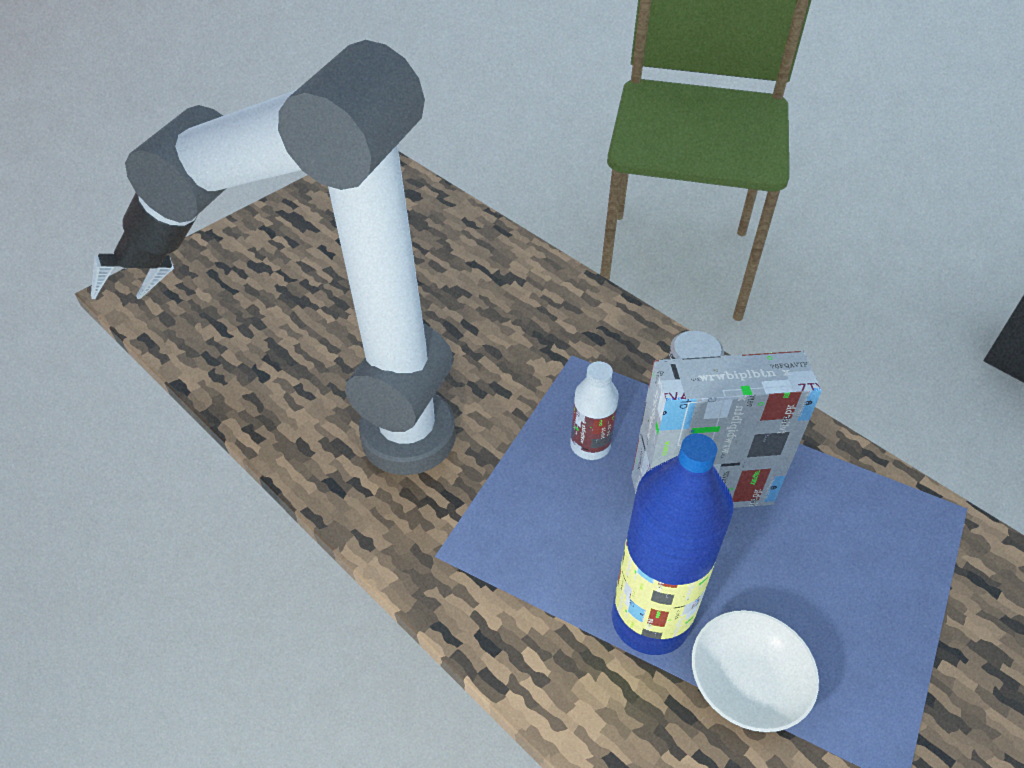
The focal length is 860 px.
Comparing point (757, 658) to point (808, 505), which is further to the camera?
point (808, 505)

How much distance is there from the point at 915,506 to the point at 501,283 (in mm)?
654

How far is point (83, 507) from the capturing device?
195.4 cm

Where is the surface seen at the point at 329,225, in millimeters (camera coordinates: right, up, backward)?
(-301, 261, -1412)

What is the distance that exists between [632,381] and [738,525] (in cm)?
25.5

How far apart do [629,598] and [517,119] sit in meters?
2.474

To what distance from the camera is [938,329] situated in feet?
7.754

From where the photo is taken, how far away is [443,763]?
1.589 meters

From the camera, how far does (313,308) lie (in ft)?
4.202

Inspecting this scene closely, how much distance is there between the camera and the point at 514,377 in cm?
119.2

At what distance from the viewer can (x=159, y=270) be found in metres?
1.141

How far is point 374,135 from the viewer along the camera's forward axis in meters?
0.730

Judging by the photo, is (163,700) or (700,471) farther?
(163,700)

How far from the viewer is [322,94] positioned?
0.710 metres

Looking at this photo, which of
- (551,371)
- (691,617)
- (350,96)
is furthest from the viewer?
(551,371)

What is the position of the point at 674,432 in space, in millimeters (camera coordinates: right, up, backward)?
(175, -52, -923)

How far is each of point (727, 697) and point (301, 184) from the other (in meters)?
1.075
